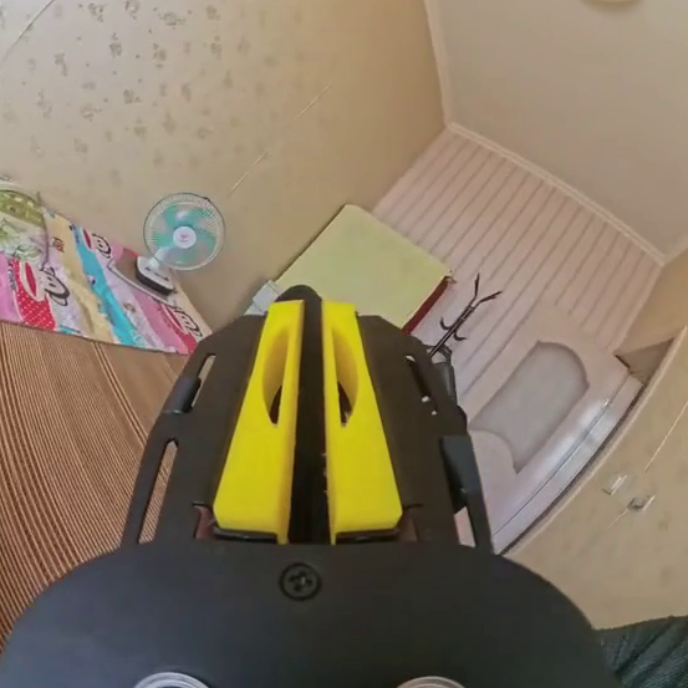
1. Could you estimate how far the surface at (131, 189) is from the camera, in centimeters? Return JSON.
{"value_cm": 129.8}
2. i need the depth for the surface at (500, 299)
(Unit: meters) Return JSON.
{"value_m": 2.403}
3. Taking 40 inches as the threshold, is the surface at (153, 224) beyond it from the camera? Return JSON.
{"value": true}
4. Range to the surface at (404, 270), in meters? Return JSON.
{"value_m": 2.313}
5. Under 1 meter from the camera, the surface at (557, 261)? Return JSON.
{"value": false}
